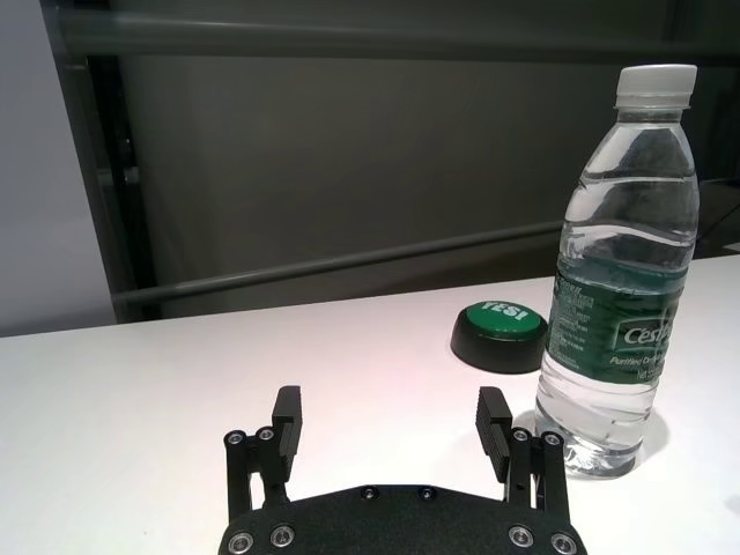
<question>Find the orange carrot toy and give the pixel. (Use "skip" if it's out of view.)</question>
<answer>skip</answer>
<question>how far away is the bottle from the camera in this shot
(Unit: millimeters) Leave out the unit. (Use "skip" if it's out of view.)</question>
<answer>228</answer>
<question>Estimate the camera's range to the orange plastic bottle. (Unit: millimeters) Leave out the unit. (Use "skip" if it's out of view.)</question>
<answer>skip</answer>
